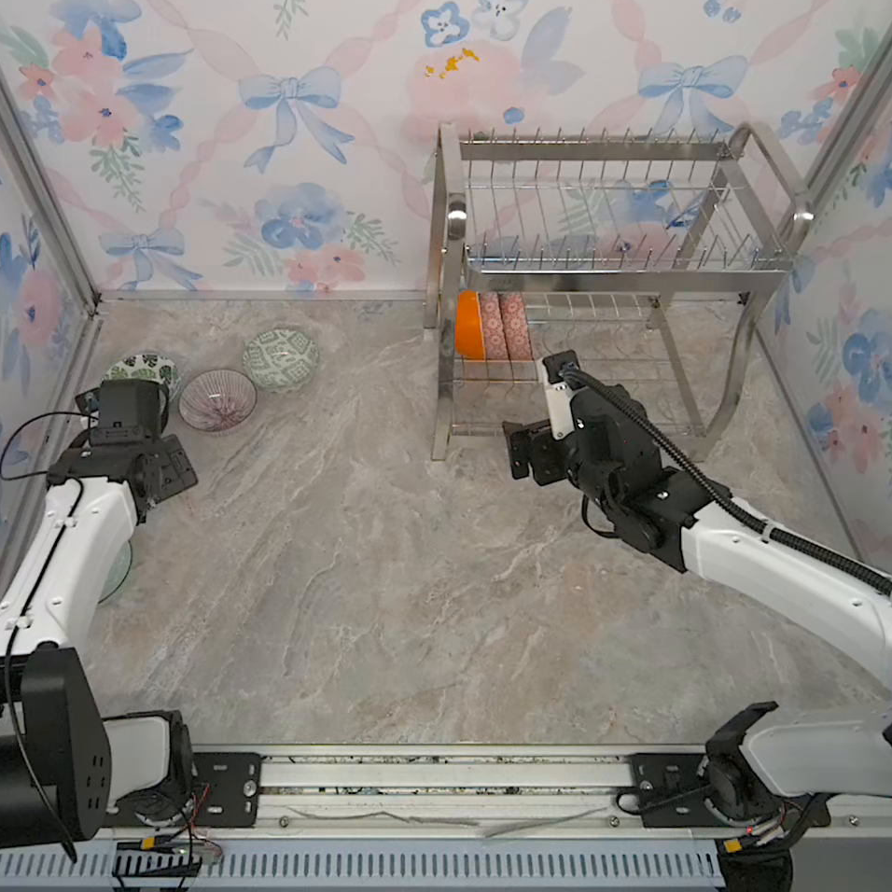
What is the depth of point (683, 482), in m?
0.631
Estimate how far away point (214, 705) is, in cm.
81.3
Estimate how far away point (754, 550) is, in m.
0.544
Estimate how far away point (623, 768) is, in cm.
77.9
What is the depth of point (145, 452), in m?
0.640
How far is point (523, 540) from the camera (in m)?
0.944
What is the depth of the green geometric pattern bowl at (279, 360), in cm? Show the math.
Real size ≈ 11.3 cm
Opposite edges: (254, 334), (304, 385)
Apparent size = sqrt((304 - 254)^2 + (385 - 334)^2) = 71 px
Focal length ≈ 700 px
Depth = focal length * real size / apparent size = 700 * 11.3 / 71 = 111.4 cm
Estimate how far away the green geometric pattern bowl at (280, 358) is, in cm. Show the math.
Real size ≈ 10.8 cm
Opposite edges: (256, 382), (304, 334)
Apparent size = sqrt((304 - 256)^2 + (382 - 334)^2) = 68 px
Depth = focal length * real size / apparent size = 700 * 10.8 / 68 = 111.2 cm
